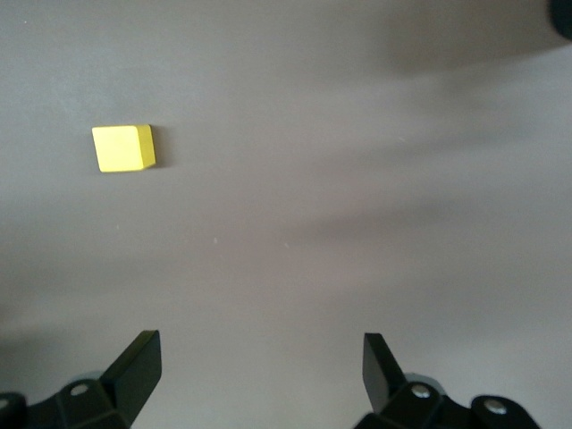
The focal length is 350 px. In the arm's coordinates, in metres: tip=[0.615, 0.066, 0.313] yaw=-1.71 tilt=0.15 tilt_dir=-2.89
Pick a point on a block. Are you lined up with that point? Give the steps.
Block: pixel (123, 147)
Where the gripper would land: (264, 203)
Offset right in the image ≈ -0.155 m
Offset up in the image ≈ 0.079 m
Image right, in the arm's axes = (cos(yaw), sin(yaw)) = (cos(-1.71), sin(-1.71)) = (-0.139, -0.990)
Image up, in the arm's axes = (-sin(yaw), cos(yaw)) = (0.990, -0.139)
Move = offset right × image right + offset up × image up = -0.155 × (-0.139, -0.990) + 0.079 × (0.990, -0.139) = (0.100, 0.142) m
Goal = tip + move = (0.615, 0.066) + (0.100, 0.142) = (0.715, 0.208) m
Distance to move = √(0.100² + 0.142²) = 0.174 m
Lined up (within 0.02 m)? 0.174 ≥ 0.02, so no
